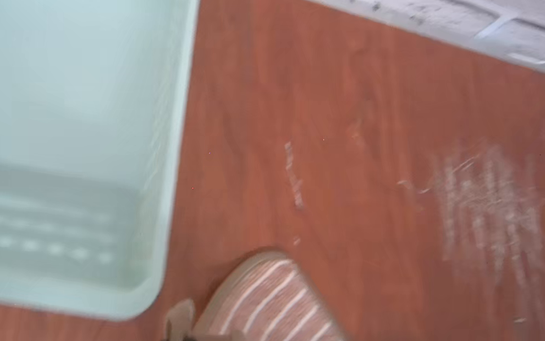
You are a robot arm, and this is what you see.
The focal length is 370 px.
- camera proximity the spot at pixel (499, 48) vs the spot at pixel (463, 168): The spot at pixel (463, 168)
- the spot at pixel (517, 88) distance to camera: 0.46 m
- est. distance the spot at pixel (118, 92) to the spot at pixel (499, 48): 0.43 m
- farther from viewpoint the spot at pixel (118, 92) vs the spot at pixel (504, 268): The spot at pixel (504, 268)
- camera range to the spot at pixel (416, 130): 0.39 m
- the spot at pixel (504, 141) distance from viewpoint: 0.43 m
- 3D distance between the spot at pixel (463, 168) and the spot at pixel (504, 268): 0.08 m
